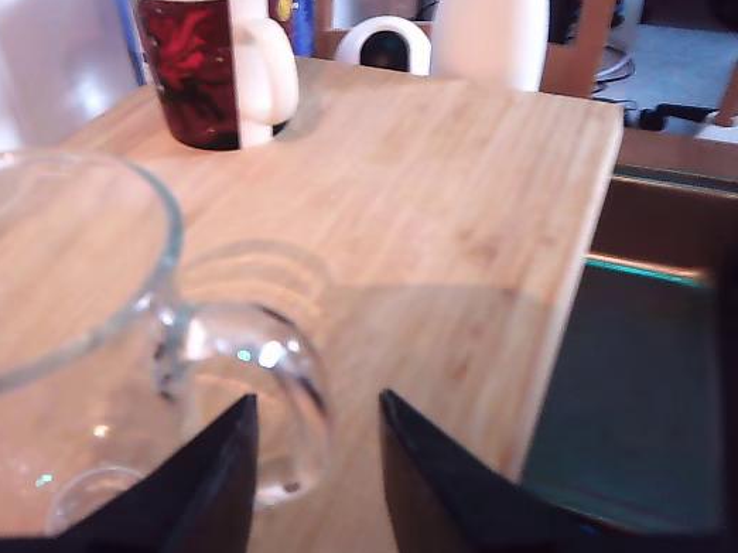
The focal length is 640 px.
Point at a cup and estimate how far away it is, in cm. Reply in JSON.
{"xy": [211, 7], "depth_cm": 27.5}
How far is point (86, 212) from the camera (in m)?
0.291
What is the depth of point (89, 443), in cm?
20.2
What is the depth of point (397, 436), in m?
0.111
